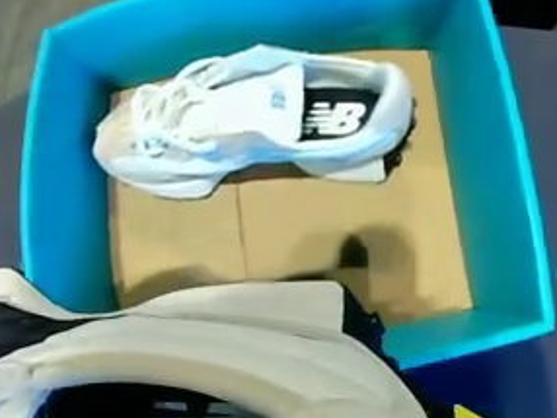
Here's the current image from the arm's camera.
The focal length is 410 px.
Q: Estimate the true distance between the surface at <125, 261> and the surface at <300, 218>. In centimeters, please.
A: Between the surface at <125, 261> and the surface at <300, 218>, the distance is 18.4 centimeters.
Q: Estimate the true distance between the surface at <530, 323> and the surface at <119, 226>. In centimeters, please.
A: Between the surface at <530, 323> and the surface at <119, 226>, the distance is 38.0 centimeters.
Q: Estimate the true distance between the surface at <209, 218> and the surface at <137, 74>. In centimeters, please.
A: Between the surface at <209, 218> and the surface at <137, 74>, the distance is 17.3 centimeters.
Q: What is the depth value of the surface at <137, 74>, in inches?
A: The surface at <137, 74> sits 15.8 inches from the camera.
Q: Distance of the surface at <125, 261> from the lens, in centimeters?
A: In camera coordinates, the surface at <125, 261> has a depth of 39.6 centimeters.
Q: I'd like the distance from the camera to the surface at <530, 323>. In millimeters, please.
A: The distance between the lens and the surface at <530, 323> is 229 millimeters.
